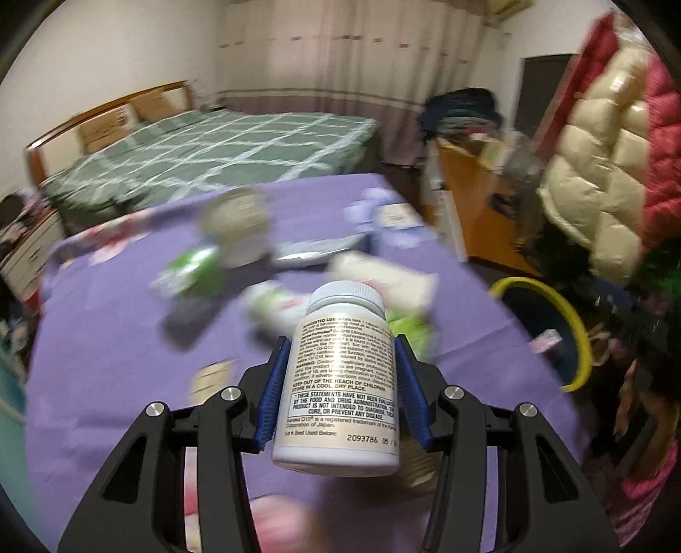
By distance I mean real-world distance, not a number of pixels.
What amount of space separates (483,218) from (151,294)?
0.96m

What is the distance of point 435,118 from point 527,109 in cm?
97.5

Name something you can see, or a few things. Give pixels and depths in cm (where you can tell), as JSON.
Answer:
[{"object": "table", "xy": [107, 340]}, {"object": "pill bottle", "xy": [339, 379], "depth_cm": 8.3}]

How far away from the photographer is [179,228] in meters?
0.33

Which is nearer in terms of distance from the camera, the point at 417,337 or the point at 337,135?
the point at 417,337

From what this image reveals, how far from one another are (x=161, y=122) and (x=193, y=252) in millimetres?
2321

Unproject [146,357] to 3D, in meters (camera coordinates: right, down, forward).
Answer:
(-0.180, 0.073, 0.191)

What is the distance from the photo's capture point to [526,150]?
44.90 inches

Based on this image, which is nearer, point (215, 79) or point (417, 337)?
point (417, 337)

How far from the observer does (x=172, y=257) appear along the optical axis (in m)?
0.29

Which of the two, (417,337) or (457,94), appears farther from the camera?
(457,94)

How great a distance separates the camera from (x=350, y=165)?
1.14 metres

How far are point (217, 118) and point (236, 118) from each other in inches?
8.40

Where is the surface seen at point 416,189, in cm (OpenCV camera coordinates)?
(76.1, -87.0, 232.0)

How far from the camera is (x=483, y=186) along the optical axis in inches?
42.23

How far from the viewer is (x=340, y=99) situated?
7.736 feet

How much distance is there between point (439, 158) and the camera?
1.31 meters

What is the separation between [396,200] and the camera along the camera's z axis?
1.316 feet
